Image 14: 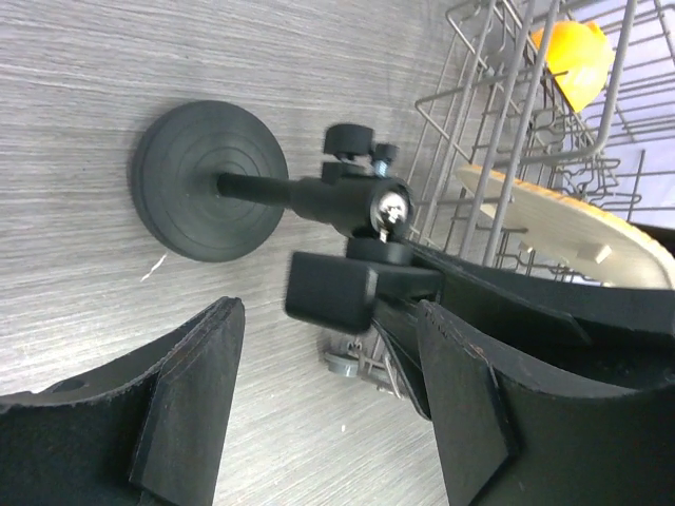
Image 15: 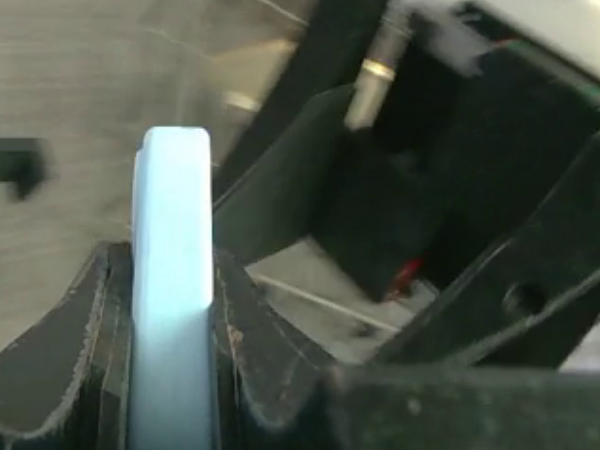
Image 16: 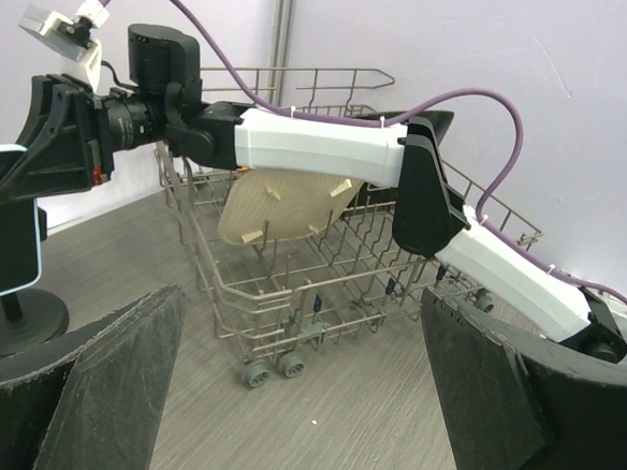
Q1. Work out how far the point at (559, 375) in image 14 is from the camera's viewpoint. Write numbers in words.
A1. seventy-nine millimetres

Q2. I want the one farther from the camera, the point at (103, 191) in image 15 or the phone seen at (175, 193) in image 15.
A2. the point at (103, 191) in image 15

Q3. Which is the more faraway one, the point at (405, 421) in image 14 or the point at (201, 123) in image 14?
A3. the point at (405, 421) in image 14

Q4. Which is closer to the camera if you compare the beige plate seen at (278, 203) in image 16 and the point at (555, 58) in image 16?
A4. the beige plate seen at (278, 203) in image 16

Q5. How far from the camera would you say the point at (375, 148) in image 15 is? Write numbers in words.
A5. two hundred thirty-nine millimetres

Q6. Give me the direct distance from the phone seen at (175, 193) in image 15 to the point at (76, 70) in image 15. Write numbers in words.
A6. five hundred sixty-three millimetres

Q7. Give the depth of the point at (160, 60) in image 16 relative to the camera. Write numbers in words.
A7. four hundred eighteen millimetres

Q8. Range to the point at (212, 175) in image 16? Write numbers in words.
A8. eight hundred thirty-two millimetres

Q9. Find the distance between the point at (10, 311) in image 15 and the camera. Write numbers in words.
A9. five hundred twenty-nine millimetres

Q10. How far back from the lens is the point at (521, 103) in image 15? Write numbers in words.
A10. one hundred ninety-eight millimetres

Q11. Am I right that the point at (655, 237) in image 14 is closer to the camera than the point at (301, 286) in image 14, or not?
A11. nope

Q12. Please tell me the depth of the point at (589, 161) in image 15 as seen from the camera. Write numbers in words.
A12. one hundred eighty-two millimetres

